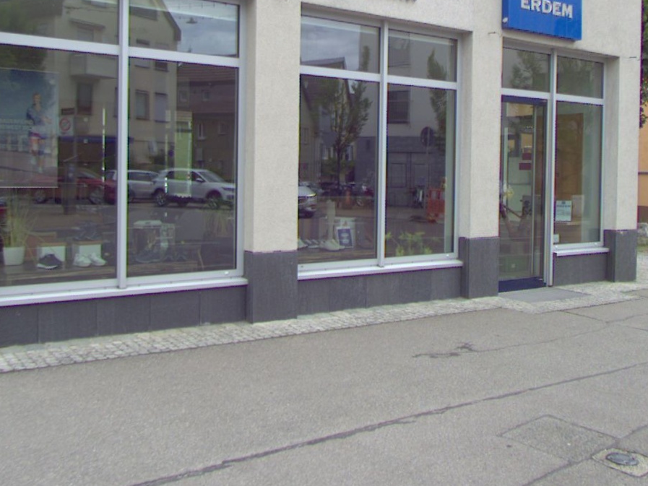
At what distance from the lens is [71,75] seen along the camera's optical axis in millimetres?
11413

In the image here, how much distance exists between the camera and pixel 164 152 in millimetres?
12217

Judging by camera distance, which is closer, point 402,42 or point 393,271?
point 393,271

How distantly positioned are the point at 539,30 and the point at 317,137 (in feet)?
30.0

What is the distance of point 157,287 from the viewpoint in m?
6.13

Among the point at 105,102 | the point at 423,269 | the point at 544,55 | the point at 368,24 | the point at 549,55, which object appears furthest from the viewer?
the point at 105,102

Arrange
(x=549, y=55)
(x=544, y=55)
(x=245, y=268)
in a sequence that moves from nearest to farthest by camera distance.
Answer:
(x=245, y=268) < (x=549, y=55) < (x=544, y=55)

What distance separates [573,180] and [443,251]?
10.9 ft

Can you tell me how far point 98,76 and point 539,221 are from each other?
7.37 meters

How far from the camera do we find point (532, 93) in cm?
900

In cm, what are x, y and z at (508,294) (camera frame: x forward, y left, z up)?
(850, -213, -56)

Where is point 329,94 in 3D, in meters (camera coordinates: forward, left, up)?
(16.23, -0.11, 3.26)

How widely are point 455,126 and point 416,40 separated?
1504mm

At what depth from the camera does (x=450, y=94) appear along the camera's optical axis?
8.44m

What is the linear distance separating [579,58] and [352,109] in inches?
300

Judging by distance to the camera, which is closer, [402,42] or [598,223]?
[402,42]

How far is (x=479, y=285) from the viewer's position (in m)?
8.40

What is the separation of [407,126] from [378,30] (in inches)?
325

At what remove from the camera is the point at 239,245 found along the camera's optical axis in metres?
6.63

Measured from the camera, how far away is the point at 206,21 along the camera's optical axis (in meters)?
7.69

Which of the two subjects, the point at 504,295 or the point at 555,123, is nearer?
the point at 504,295

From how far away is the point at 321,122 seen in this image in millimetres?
17488

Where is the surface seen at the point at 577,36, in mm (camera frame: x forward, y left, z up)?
(9109, -3223, 2527)
